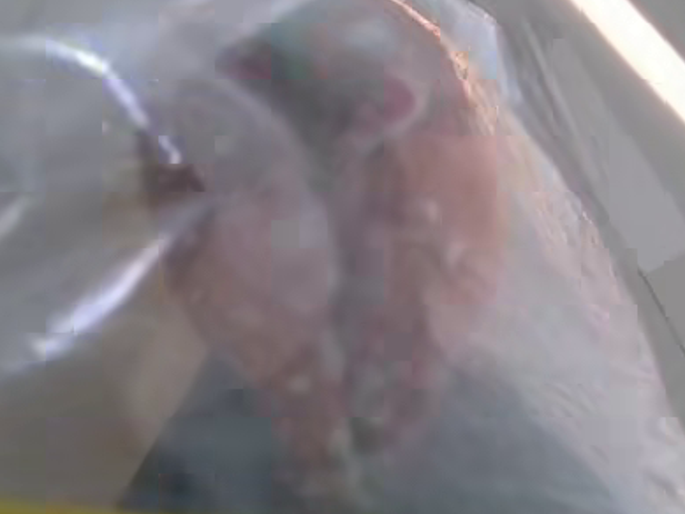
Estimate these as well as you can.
Prompt: whats closer to the camera the surface at <71, 88> or the surface at <36, 470>
Response: Should be the surface at <36, 470>.

Prompt: Report the depth value at the surface at <62, 354>. In inches, please. A rough figure will do.
Response: Somewhere near 7 inches.

Prompt: Straight-line distance, the surface at <143, 507> to the surface at <36, 470> (inches)? A rough figure will do.
Response: 1 inch or so.

Prompt: Is it the case that the surface at <143, 507> lies farther from the camera than the surface at <194, 261>?
Response: No.

Prompt: What's the distance between the surface at <23, 224> and the surface at <136, 365> (inches)? A rough figure will do.
Response: approx 2 inches

Prompt: Does the gap between the lens and the surface at <23, 224> exceed 4 inches?
Response: Yes.

